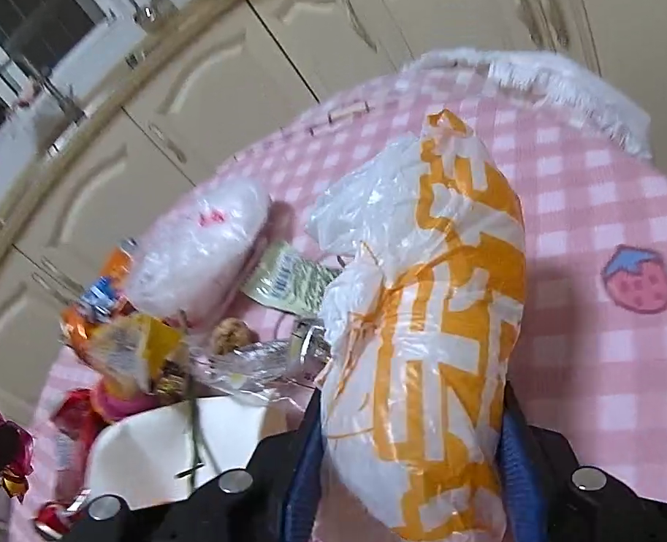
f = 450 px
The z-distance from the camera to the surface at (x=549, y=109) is 0.296 metres.
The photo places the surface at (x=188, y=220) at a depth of 0.289 metres.
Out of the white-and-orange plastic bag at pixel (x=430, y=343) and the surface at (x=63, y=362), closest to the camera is the white-and-orange plastic bag at pixel (x=430, y=343).
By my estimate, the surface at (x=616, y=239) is 0.154 metres from the camera.
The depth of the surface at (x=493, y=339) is 0.099 metres.
